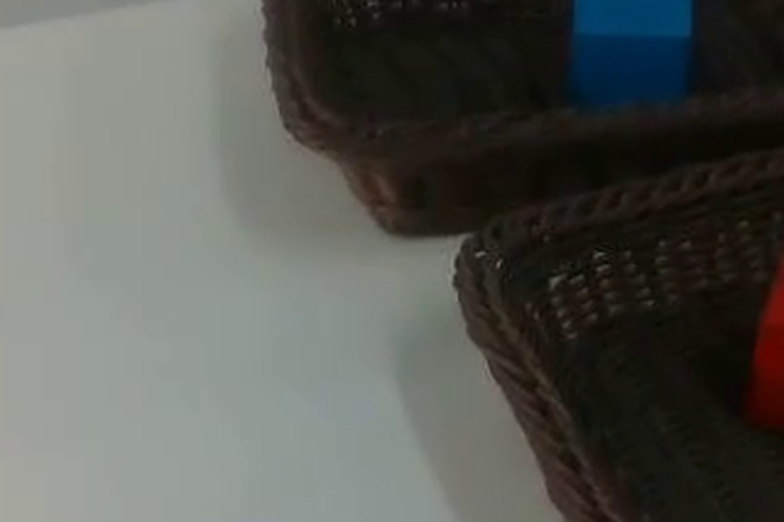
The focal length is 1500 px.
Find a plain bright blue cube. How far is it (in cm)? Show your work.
Position in the image: (630, 57)
Edges: (574, 35), (689, 35)
Size in the image = 689 − 574 = 115 px
Actual size ≈ 4.7 cm
Depth = focal length × actual size ÷ size in the image = 1500 × 4.7 ÷ 115 = 61.3 cm
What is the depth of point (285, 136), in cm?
68.8
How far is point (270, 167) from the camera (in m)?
0.670
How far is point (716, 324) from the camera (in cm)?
57.5
